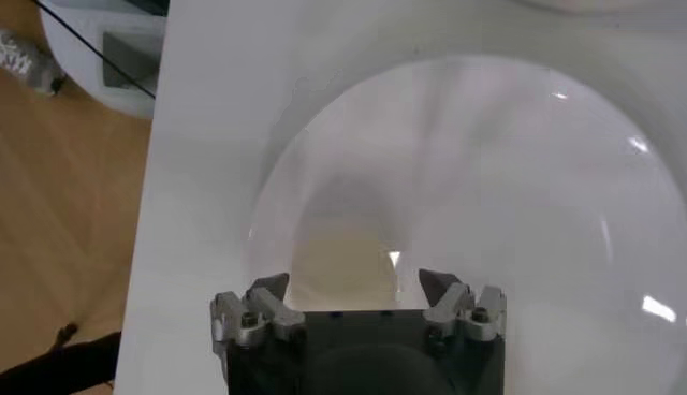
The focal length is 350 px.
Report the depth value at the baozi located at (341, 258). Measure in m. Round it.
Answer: Approximately 0.27 meters.
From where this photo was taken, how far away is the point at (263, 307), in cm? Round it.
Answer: Approximately 16 centimeters.
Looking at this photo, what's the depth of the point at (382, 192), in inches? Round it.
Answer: Approximately 11 inches.
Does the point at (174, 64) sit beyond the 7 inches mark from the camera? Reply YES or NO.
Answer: YES.
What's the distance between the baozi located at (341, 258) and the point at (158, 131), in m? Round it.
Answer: Approximately 0.18 meters.
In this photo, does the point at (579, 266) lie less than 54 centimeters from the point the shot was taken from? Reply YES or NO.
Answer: YES.
